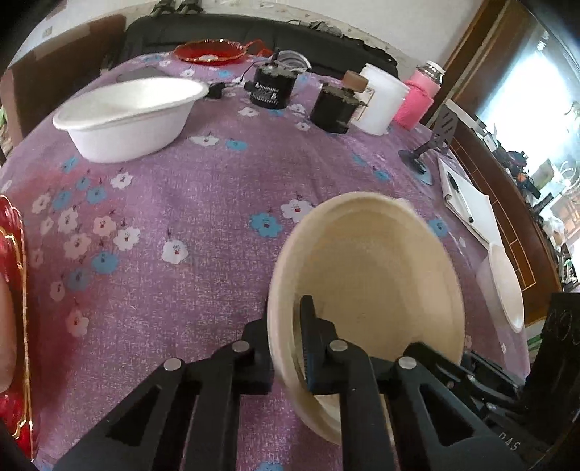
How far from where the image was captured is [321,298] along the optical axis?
137 mm

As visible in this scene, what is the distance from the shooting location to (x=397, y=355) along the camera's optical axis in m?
0.138

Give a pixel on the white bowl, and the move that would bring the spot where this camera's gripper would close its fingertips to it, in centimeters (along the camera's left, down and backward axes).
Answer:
[134,119], offset (10.4, -11.8, 2.6)

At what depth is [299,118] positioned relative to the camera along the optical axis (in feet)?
0.899

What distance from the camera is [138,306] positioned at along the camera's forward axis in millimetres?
108

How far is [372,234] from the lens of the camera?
148 mm

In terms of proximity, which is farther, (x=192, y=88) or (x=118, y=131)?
(x=192, y=88)

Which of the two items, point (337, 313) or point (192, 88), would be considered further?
point (192, 88)

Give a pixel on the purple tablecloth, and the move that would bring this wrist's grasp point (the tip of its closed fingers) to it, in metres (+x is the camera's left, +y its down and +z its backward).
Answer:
(181, 203), offset (0.081, -0.066, -0.022)

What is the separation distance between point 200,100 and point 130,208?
7.74 inches

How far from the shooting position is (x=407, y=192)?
0.818 ft

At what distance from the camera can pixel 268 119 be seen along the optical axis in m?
0.248

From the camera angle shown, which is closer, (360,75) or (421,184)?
(360,75)

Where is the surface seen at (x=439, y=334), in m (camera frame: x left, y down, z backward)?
(-0.113, 0.069, -0.130)

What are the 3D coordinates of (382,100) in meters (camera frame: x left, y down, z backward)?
(-0.142, -0.217, -0.266)

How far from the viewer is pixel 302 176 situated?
20.5 centimetres

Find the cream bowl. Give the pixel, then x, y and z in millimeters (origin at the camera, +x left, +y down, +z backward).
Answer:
(369, 261), at (-57, 12, -152)

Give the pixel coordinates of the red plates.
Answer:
(14, 290)

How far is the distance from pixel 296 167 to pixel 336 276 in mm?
121

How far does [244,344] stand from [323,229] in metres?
0.066

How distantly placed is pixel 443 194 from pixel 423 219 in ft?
0.398
